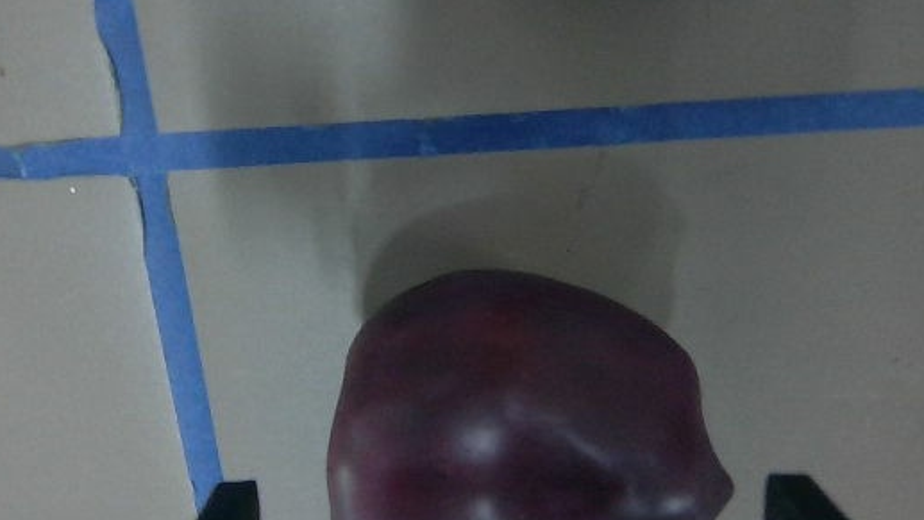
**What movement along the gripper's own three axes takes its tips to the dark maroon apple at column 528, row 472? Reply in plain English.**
4 mm to the right, 3 mm up and 4 mm forward, gripper frame.

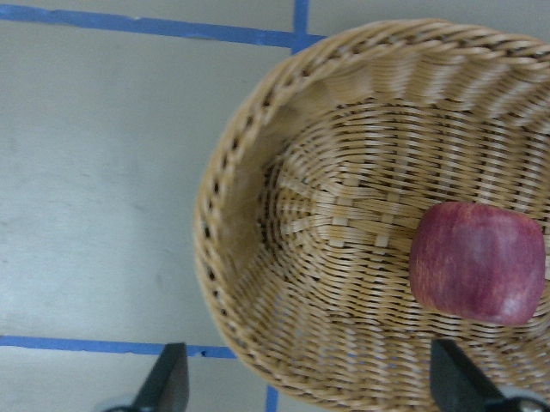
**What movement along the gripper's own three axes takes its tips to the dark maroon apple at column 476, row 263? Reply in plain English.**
108 mm to the right, 14 mm up and 83 mm forward, gripper frame.

